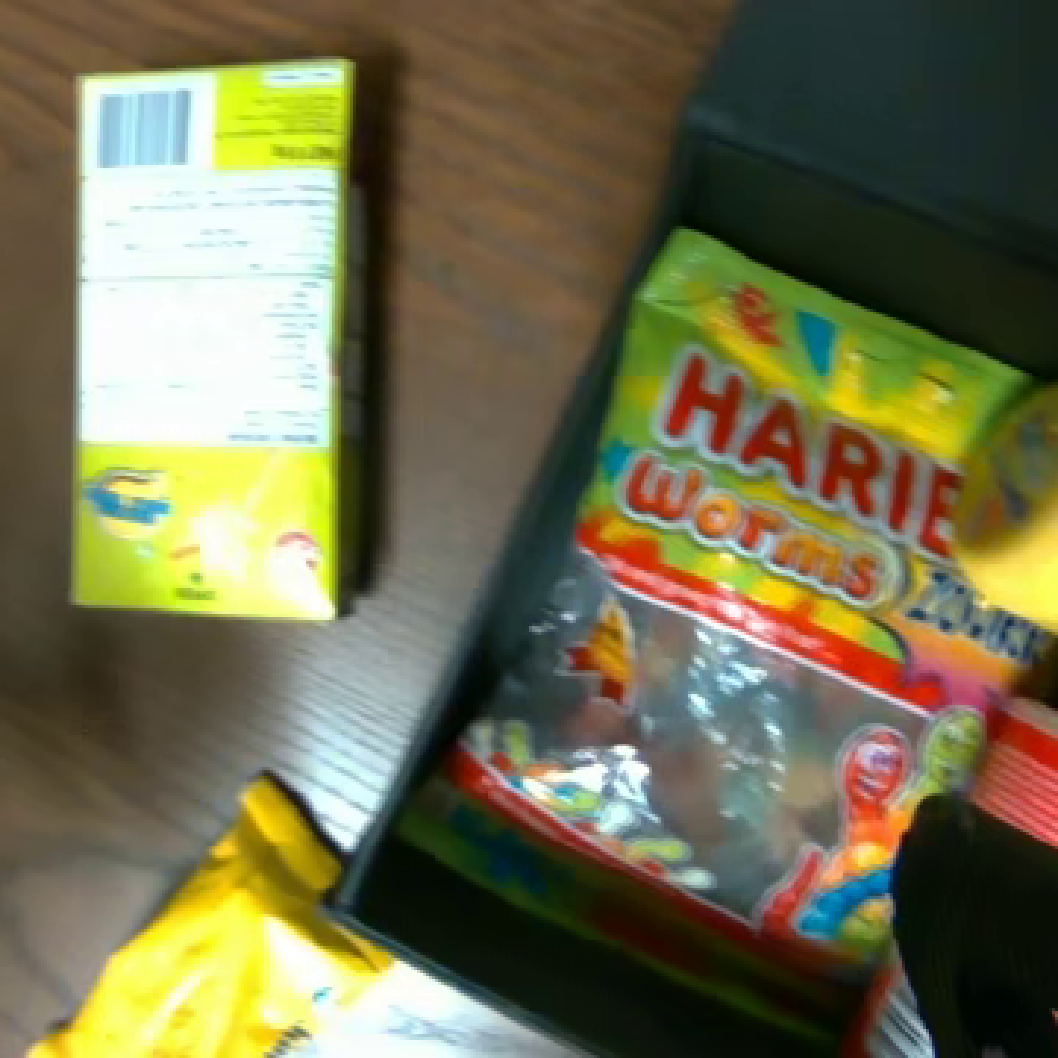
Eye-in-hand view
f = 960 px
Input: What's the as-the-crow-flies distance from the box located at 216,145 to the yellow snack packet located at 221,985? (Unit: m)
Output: 0.23
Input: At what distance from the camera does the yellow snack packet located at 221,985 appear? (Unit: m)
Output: 0.26
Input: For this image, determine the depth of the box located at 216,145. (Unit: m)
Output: 0.25
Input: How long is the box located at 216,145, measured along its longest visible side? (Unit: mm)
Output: 143
